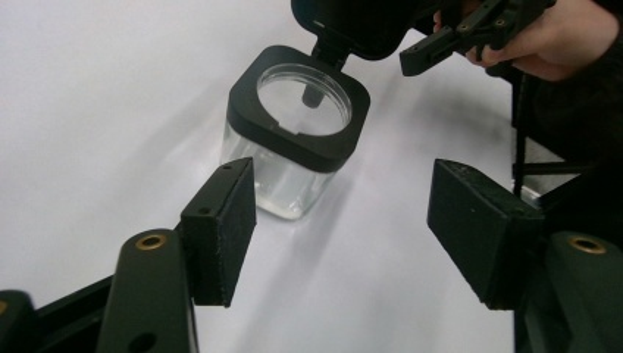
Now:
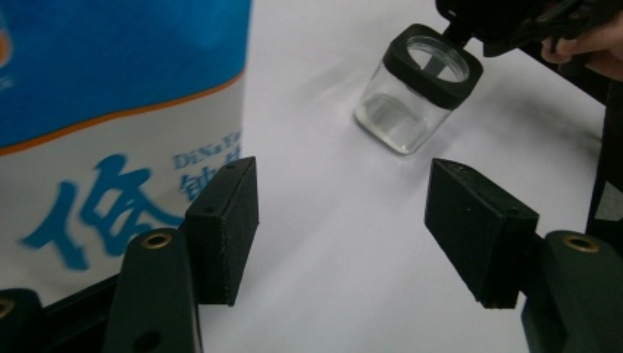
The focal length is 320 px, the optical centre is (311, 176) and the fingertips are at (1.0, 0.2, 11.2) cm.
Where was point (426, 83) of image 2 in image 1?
[292, 146]
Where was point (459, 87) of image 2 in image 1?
[337, 143]
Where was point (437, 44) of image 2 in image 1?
[306, 71]
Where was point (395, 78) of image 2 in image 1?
[252, 142]
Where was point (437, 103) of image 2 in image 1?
[312, 168]
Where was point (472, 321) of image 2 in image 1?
out of view
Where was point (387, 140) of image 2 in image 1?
[268, 207]
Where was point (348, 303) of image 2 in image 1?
out of view
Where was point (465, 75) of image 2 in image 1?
[348, 112]
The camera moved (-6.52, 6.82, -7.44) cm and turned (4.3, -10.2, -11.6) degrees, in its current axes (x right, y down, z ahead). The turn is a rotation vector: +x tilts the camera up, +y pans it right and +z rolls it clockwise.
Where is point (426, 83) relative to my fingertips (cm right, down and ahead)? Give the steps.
Match in image 1: (292, 146)
Lens distortion: small
Corrected for the turn = (292, 146) rotated by (-4.3, 10.2, 11.6) degrees = (353, 172)
Shift in y = 172 − 83 = 89 px
Pixels from centre = 172 − 176 = -4 px
Depth = (focal length × move down − pixels from centre × move ahead) / shift = (320 × 6.82 − (-4) × (-7.44)) / 89 = (2182.4 − 29.76) / 89 = 2152.64 / 89 = 24.2 cm
Right of the camera = (x − centre x) × depth / focal length = (426 − 311) × 24.2 / 320 = 8.7 cm
Down from the camera = (y − centre y) × depth / focal length = (83 − 176) × 24.2 / 320 = -7.0 cm
Offset = (right, down, depth) − fingertips = (8.7, -7.0, 24.2) − (1.0, 0.2, 11.2) = (7.7, -7.2, 13.0) cm
Is that point where the fingertips would close? no
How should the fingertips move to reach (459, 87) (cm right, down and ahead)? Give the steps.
Match in image 1: (337, 143)
Lens distortion: small
Corrected for the turn = (337, 143) rotated by (-4.3, 10.2, 11.6) degrees = (399, 178)
Shift in y = 178 − 87 = 91 px
Pixels from centre = 178 − 176 = 2 px
Depth = (focal length × move down − pixels from centre × move ahead) / shift = (320 × 6.82 − 2 × (-7.44)) / 91 = (2182.4 − (-14.88)) / 91 = 2197.28 / 91 = 24.1 cm
Right of the camera = (x − centre x) × depth / focal length = (459 − 311) × 24.1 / 320 = 11.1 cm
Down from the camera = (y − centre y) × depth / focal length = (87 − 176) × 24.1 / 320 = -6.7 cm
Offset = (right, down, depth) − fingertips = (11.1, -6.7, 24.1) − (1.0, 0.2, 11.2) = (10.1, -6.9, 12.9) cm
Is that point where the fingertips would close? no
